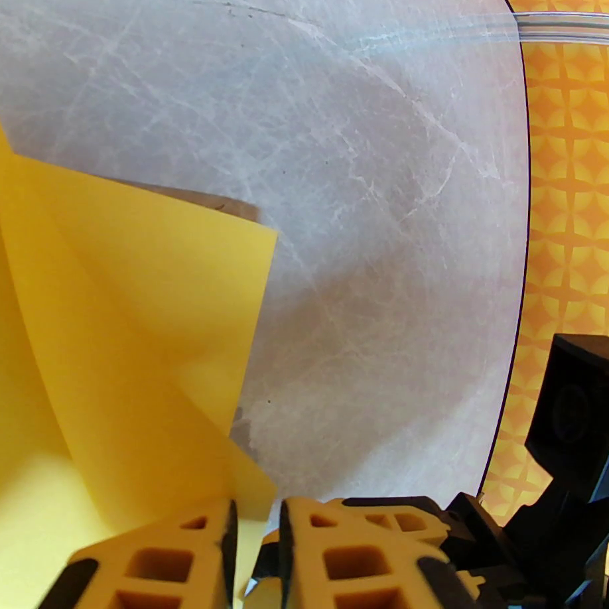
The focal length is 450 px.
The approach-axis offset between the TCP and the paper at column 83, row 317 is 1.5 centimetres.
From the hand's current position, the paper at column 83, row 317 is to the left.
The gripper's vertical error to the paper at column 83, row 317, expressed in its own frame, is 3.7 centimetres up.
